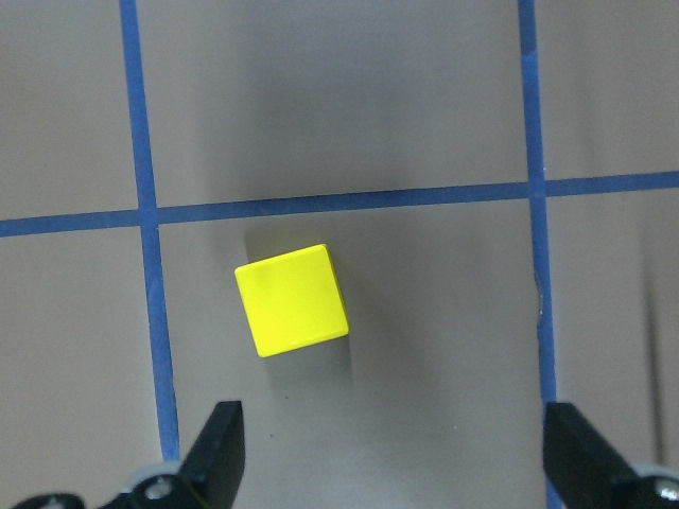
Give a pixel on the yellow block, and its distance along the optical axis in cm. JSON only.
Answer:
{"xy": [292, 300], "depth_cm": 24.8}

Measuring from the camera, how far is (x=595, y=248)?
0.993 feet

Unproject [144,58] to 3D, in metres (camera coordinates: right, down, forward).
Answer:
(-0.121, -0.118, 0.296)

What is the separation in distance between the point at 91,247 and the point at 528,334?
0.274 meters

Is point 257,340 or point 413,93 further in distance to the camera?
point 413,93

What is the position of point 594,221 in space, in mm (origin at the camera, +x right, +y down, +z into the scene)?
(154, -20, 302)

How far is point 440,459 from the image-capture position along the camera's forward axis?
0.305 metres

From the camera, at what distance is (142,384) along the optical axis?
0.302 meters

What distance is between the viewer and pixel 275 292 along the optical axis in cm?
24.8

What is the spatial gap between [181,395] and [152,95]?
0.184 m

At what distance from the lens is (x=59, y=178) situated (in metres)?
0.297

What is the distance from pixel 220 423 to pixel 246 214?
0.602ft

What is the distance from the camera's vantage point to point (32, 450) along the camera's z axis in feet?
0.988

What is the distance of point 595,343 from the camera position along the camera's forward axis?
0.999 ft

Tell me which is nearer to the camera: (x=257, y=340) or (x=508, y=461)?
(x=257, y=340)

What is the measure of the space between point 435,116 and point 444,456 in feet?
0.692

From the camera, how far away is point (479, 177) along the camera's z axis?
0.301 metres
